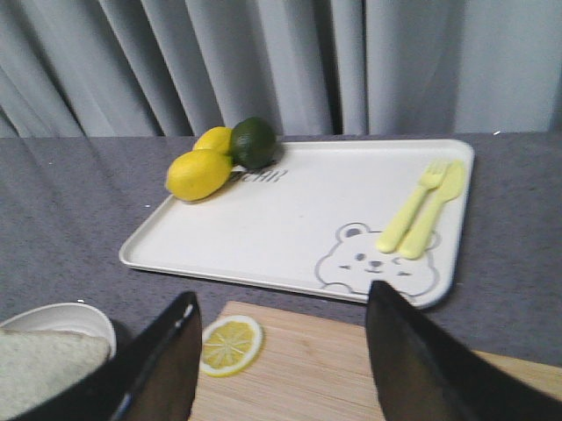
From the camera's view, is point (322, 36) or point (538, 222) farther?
point (322, 36)

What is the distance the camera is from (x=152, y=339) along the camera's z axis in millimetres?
87

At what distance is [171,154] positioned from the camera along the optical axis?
0.73 meters

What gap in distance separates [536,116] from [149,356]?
59.7 centimetres

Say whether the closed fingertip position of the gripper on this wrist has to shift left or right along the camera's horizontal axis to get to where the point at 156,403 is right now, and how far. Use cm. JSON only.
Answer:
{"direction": "left", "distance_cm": 2.4}

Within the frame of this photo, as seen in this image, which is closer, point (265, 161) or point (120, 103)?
point (265, 161)

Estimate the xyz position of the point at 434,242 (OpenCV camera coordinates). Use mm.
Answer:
(153, 41, 426)

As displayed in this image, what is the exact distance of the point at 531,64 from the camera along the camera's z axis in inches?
20.23

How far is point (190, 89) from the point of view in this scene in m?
0.74

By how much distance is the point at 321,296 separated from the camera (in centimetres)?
41.1

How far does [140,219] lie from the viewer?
588mm

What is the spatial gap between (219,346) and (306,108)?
15.47 inches

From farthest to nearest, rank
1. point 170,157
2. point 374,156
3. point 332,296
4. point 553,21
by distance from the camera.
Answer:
point 170,157 > point 374,156 > point 553,21 > point 332,296

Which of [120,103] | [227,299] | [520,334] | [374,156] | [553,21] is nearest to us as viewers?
[520,334]

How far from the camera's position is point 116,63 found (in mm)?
762

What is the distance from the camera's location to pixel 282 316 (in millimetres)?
380

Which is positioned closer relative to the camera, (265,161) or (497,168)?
(497,168)

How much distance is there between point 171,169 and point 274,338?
297mm

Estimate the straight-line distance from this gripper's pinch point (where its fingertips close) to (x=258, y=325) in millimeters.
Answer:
268

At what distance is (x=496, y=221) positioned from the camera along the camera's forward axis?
1.425 ft

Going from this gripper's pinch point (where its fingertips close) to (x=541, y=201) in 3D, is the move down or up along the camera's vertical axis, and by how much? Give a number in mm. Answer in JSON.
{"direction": "up", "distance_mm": 31}

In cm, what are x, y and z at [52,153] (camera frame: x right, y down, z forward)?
(-44.8, -9.4, 86.5)

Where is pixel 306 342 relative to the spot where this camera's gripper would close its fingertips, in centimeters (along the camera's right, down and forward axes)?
(2.0, 8.4, 23.7)

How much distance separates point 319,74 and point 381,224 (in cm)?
25.9

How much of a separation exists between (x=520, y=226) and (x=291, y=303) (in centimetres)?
23.3

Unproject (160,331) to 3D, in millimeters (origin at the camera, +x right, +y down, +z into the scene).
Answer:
(-24, 27, 90)

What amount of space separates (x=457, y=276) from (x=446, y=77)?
0.31 m
